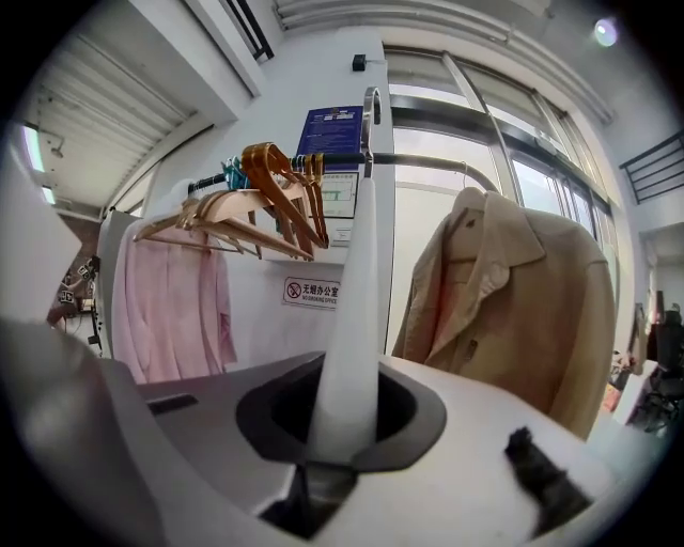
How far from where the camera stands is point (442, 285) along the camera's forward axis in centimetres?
34.5

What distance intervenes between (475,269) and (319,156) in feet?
1.192

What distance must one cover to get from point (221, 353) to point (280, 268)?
45.1 cm

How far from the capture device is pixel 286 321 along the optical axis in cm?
66.4

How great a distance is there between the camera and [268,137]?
75.0 cm

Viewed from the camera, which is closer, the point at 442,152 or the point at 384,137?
the point at 384,137

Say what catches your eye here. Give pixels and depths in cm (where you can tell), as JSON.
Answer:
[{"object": "white hanger", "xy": [353, 309]}, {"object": "black rack rail", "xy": [438, 160], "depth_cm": 26.8}]

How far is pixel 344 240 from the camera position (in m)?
0.593

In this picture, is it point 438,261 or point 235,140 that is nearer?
point 438,261

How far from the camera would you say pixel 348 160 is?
30.6cm

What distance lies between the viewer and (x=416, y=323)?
12.67 inches

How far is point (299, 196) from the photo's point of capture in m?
0.303

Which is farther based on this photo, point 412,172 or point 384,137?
point 412,172

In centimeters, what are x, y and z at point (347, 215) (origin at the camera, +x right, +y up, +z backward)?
(1.9, 22.0, -60.7)

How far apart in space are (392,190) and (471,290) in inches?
22.02

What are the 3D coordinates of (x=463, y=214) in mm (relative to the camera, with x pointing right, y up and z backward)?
(257, 123, -288)

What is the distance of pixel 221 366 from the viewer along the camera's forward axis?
0.513 m

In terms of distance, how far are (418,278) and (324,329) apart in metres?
0.434
